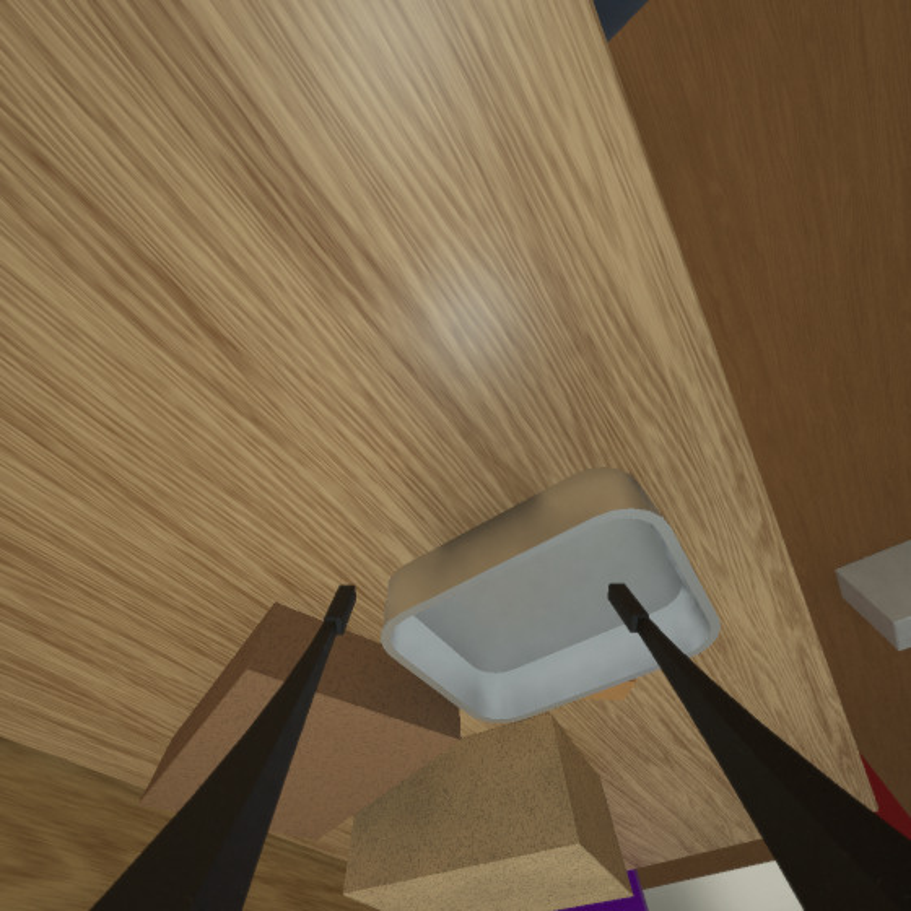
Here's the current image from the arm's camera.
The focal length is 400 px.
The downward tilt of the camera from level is 59°.
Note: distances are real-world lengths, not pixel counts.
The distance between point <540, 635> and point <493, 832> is 17 cm.
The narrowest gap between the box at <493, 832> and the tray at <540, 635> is 8 cm.
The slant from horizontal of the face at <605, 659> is 90°.
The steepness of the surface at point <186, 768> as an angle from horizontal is 0°.
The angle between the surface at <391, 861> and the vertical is 0°.
